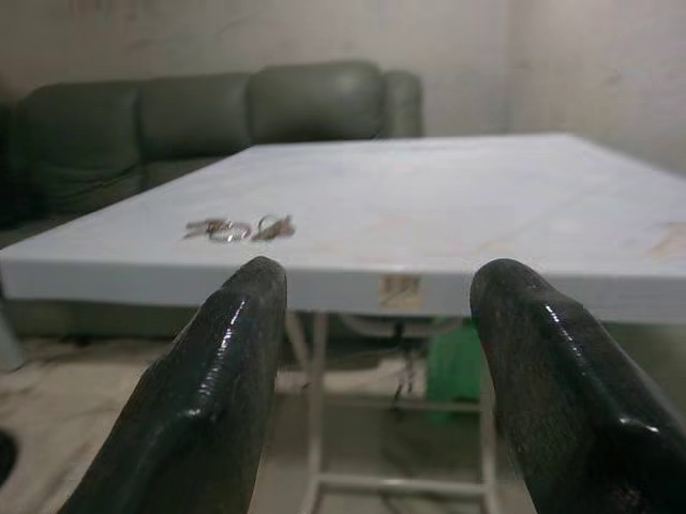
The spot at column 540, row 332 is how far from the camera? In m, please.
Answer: 0.070 m
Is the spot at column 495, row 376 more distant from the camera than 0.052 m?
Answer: Yes
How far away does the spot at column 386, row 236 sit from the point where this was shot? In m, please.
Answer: 0.399 m
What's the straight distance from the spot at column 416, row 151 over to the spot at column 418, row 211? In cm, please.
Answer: 41.0 cm
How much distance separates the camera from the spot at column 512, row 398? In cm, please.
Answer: 7.7 cm
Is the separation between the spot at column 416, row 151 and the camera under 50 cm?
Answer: No
